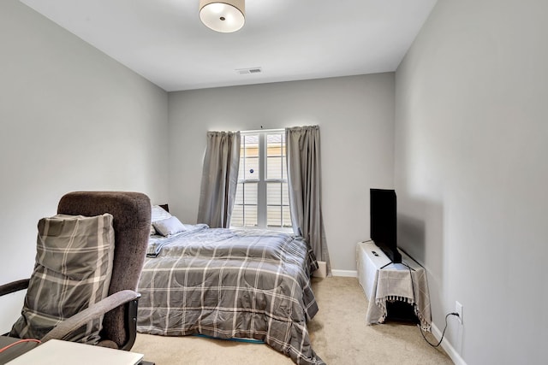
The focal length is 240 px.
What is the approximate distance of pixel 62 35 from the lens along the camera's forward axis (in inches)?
90.1

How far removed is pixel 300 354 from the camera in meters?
1.65

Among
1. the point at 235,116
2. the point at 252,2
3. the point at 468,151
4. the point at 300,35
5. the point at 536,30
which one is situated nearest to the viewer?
the point at 536,30

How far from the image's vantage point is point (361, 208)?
3350 mm

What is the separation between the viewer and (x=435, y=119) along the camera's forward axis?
6.72 ft

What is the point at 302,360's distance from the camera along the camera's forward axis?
162cm

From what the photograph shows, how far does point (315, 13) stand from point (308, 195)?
2106mm

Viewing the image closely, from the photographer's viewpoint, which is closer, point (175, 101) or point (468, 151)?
point (468, 151)

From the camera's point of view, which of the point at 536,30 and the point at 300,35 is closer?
the point at 536,30

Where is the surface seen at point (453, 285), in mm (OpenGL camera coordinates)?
(1276, -731, -1714)

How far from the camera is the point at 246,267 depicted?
6.70ft

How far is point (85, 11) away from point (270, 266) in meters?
2.71

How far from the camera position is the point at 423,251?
225 cm

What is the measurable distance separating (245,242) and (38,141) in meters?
2.03

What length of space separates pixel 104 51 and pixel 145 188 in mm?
1711

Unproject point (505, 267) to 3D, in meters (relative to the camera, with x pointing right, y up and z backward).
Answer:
(1.17, -0.43, -1.22)

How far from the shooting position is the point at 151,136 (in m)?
3.56

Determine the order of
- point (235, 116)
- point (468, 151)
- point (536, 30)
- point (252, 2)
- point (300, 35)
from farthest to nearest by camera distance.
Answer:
point (235, 116)
point (300, 35)
point (252, 2)
point (468, 151)
point (536, 30)

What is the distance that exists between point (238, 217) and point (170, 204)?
3.77ft

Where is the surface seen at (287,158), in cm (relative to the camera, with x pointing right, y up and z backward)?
(19, 35, -350)

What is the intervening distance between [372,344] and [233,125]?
318 centimetres

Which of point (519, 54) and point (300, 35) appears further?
point (300, 35)

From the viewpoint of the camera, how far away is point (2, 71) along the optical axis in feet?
6.05
